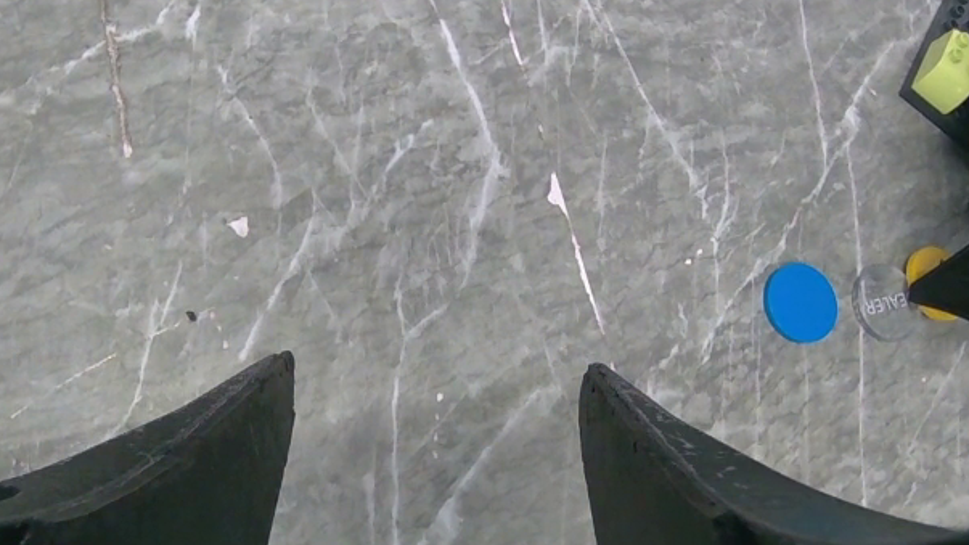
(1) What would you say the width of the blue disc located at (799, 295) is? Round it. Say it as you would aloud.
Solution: five centimetres
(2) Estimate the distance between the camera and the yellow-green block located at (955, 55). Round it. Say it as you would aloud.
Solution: forty-seven centimetres
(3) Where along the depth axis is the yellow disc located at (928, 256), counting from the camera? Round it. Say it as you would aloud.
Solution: forty-six centimetres
